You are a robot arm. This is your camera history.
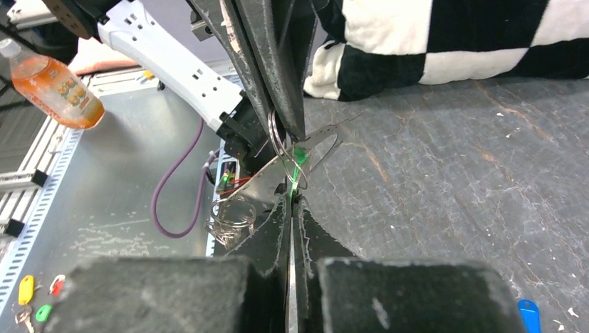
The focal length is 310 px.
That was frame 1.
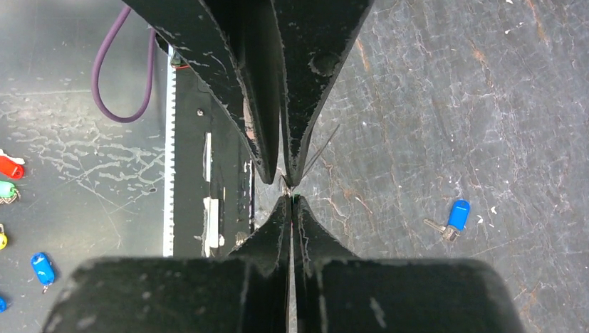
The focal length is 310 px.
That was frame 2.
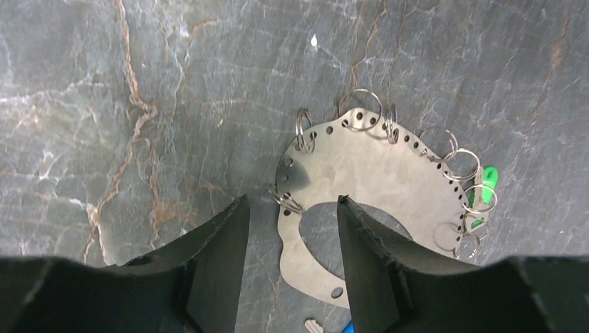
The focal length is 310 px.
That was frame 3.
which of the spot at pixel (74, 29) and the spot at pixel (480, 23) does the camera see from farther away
the spot at pixel (480, 23)
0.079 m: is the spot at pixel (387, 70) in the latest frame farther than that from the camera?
yes
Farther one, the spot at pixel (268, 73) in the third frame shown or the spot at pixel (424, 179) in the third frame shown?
the spot at pixel (424, 179) in the third frame shown
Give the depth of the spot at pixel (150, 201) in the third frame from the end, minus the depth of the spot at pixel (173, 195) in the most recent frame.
0.420 m
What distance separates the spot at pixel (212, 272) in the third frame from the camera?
0.086 m
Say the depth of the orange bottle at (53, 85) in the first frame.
0.589 m
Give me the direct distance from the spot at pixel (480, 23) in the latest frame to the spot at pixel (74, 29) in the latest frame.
0.209 m
